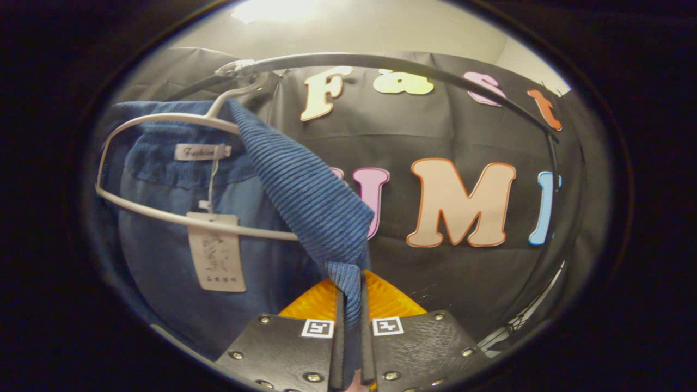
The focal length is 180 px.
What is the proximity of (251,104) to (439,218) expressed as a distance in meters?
1.009

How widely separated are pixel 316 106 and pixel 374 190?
501mm

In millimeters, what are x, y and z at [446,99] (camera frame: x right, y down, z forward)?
(356, -419, 461)

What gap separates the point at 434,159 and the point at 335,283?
18.14 inches

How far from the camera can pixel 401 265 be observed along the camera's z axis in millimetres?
528

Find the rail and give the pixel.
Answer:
(381, 60)

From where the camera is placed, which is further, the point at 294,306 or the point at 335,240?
the point at 335,240

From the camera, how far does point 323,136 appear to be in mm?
627

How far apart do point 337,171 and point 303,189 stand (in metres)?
0.505

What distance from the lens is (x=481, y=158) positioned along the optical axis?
41.2 cm

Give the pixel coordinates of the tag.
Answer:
(215,250)

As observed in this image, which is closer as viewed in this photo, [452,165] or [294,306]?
[294,306]

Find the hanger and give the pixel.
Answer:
[165, 117]

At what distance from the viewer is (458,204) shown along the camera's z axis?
0.442 meters

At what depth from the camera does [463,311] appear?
1.360 ft

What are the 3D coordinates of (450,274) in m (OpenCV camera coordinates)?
(0.336, 0.279, 0.460)

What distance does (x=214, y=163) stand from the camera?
11.2 centimetres

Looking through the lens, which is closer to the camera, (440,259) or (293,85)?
(440,259)

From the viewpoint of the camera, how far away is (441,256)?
47.7 cm

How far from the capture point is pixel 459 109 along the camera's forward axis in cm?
44.3
